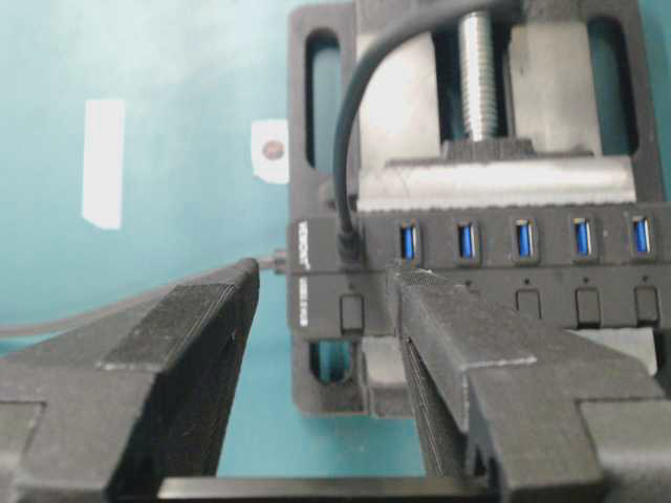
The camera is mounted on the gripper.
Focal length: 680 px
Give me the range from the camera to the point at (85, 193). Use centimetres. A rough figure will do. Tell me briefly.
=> The camera is separated from the point at (85, 193) by 32 centimetres.
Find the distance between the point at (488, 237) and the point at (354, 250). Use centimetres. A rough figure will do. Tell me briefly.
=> A string stretched from the point at (488, 237) to the point at (354, 250) would measure 5 centimetres.
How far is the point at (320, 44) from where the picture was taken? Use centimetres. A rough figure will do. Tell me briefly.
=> Seen from the camera, the point at (320, 44) lies at a depth of 33 centimetres.
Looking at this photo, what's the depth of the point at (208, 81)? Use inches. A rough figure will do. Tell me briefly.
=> The camera sees the point at (208, 81) at a depth of 13 inches.
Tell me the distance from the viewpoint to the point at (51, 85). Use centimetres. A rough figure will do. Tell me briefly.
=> The z-distance from the camera to the point at (51, 85) is 33 centimetres.
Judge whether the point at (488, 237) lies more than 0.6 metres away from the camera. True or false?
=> false
